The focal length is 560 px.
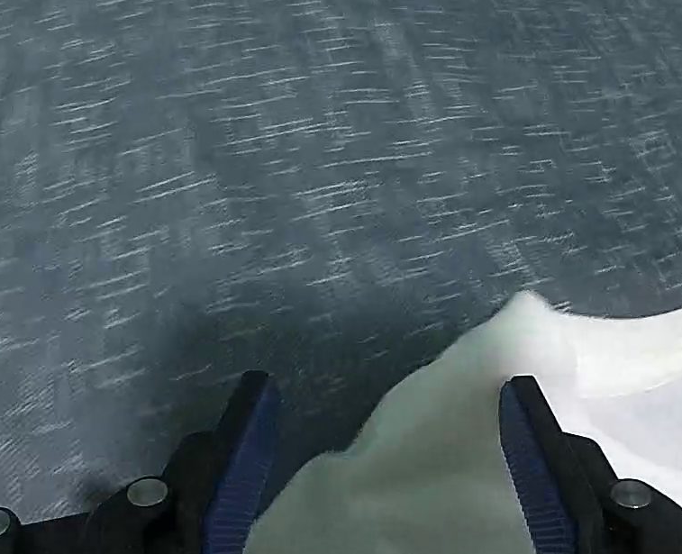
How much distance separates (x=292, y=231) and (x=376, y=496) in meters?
0.078

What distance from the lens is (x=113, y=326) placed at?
0.143 metres

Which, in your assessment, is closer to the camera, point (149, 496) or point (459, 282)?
point (149, 496)

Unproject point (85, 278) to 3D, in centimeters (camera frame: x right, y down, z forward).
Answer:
(-7.2, 0.1, 14.7)

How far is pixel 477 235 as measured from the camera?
16.9cm

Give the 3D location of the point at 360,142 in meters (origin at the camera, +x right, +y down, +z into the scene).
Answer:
(0.006, -0.044, 0.179)

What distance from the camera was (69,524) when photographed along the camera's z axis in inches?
3.09

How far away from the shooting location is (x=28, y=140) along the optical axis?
0.531 ft

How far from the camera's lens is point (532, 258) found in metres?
0.168

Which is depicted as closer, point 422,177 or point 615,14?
point 422,177

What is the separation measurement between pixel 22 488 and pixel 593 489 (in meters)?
0.131

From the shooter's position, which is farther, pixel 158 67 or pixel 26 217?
pixel 158 67

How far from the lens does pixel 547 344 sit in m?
0.145

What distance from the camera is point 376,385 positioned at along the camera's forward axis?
0.148m

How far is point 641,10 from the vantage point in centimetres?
24.1

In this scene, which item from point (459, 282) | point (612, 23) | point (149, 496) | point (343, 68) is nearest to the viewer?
point (149, 496)

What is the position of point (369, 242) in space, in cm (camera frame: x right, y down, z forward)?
(0.8, -1.0, 16.3)

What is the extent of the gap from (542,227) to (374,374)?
0.075 m

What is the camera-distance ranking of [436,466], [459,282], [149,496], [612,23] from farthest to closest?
[612,23] > [459,282] > [436,466] > [149,496]

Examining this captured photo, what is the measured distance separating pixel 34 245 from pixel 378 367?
10.6cm

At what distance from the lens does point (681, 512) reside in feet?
0.230

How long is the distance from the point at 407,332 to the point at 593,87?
0.140 metres

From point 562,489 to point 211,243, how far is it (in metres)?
0.114
